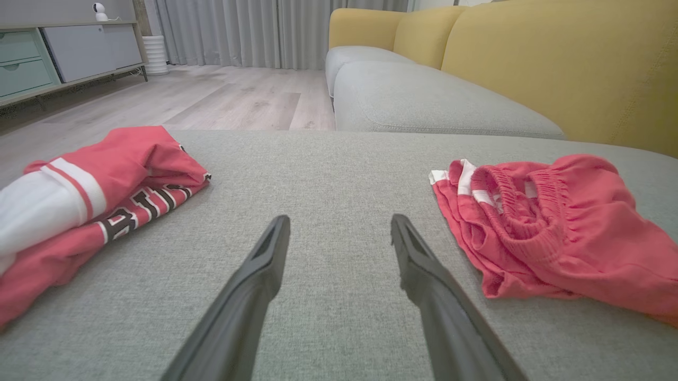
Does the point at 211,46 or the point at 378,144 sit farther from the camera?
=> The farther one is the point at 211,46.
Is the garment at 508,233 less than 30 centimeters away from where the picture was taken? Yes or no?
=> Yes.
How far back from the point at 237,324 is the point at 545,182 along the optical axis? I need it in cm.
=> About 14.0 centimeters.
